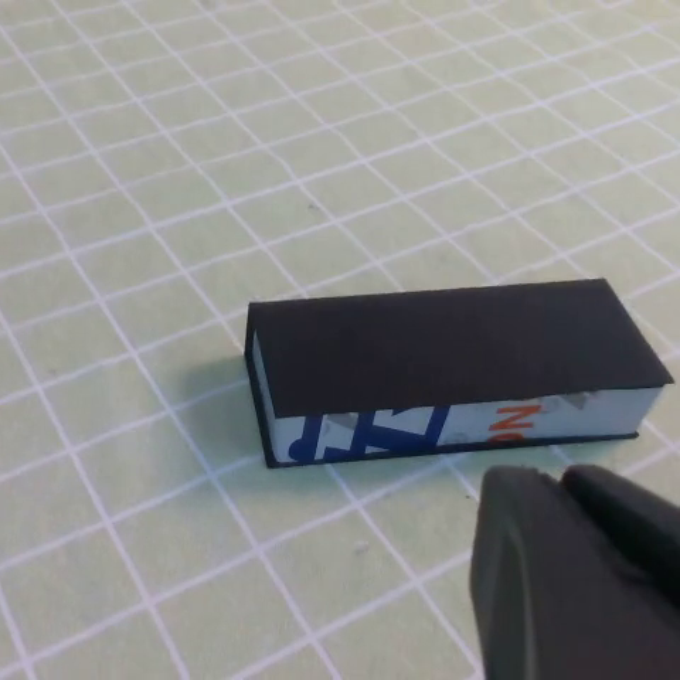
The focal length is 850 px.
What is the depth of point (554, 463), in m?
0.38
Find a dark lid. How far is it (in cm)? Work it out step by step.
Location: (499, 343)
Edges: (264, 360), (639, 332)
Size in pixels = √((639 − 264)² + (360 − 332)²) = 376 px
Actual size ≈ 16.6 cm
Distance from the camera = focal length × actual size / size in pixels = 850 × 16.6 / 376 = 37.5 cm
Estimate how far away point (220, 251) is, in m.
0.47
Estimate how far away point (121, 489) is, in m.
0.36
